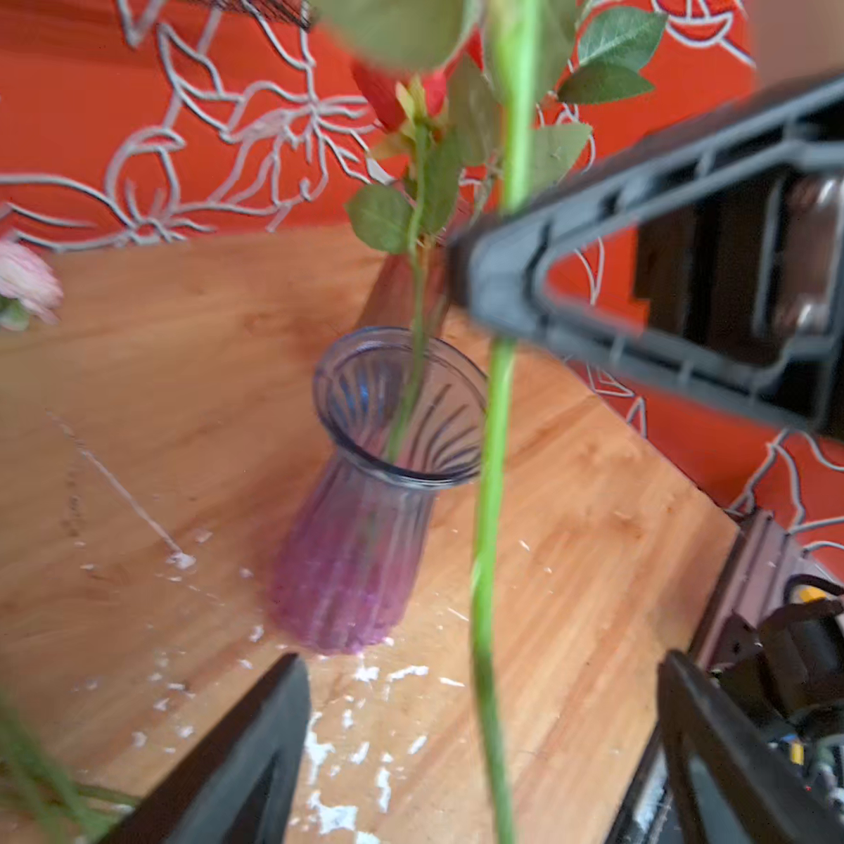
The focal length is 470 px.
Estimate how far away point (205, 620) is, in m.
0.34
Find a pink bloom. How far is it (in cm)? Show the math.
Position in the image: (11, 268)
Opposite edges: (4, 296), (31, 250)
Span in the image = sqrt((31 - 4)**2 + (296 - 250)**2) = 53 px
True span ~ 4.3 cm
Depth = focal length * true span / span in the image = 470 * 4.3 / 53 = 38.1 cm
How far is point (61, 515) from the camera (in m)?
0.34
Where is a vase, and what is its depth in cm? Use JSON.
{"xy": [344, 572], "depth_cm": 28.9}
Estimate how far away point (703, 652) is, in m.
0.49
